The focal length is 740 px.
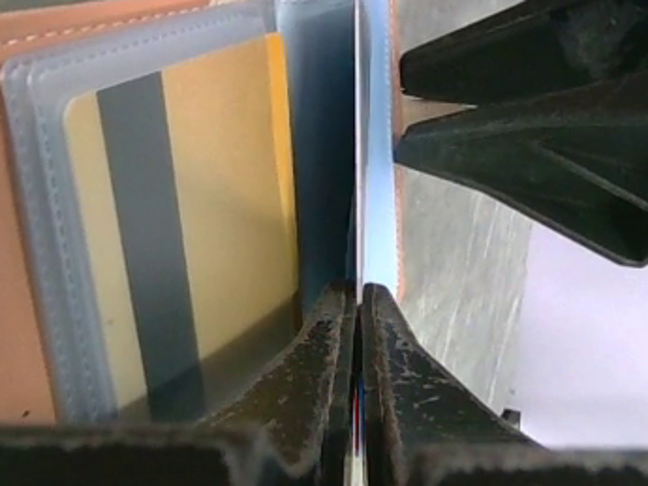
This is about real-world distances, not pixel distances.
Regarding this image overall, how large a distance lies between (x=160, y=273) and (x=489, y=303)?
35.3 centimetres

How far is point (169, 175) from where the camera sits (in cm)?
10.9

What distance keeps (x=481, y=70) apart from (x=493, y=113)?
0.03 m

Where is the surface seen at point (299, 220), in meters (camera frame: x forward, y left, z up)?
(0.150, 0.005, 0.005)

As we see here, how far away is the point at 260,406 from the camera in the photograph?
8.8 cm

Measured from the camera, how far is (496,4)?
1.135ft

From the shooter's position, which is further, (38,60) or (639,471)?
(38,60)

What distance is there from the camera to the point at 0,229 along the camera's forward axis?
8.5 cm

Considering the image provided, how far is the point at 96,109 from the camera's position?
9.5cm

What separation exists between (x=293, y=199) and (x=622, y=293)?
1.699 feet

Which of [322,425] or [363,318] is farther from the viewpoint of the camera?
[363,318]

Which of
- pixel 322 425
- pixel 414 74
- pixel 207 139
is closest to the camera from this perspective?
pixel 322 425

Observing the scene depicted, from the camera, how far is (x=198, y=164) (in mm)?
115

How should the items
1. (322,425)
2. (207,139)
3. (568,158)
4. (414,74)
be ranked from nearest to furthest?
(322,425) < (207,139) < (568,158) < (414,74)

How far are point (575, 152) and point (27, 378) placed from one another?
15.0 cm

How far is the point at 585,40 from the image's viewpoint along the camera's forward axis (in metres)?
0.20

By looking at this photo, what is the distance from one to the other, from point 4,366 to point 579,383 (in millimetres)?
602

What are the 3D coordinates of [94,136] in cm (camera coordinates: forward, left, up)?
(9.5, 2.9, 1.4)

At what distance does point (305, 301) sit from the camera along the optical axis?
0.506 ft

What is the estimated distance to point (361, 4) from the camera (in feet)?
0.56

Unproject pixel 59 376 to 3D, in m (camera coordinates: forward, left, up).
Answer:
(0.094, 0.033, -0.017)

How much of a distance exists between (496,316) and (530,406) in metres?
0.21

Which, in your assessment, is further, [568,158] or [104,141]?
[568,158]
